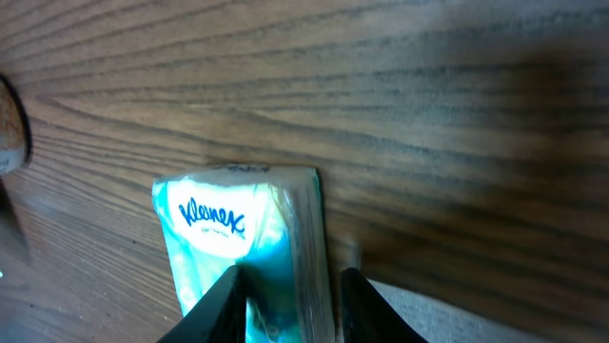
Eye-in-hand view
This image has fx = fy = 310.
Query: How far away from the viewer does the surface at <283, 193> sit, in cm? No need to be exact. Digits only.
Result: 9
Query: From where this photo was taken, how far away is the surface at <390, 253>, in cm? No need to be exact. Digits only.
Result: 10
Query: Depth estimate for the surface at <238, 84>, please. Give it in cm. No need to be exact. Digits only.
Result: 11
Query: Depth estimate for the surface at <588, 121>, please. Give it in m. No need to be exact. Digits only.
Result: 0.07
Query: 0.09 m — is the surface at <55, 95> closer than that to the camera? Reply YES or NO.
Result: NO
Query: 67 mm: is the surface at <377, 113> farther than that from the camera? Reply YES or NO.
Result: YES
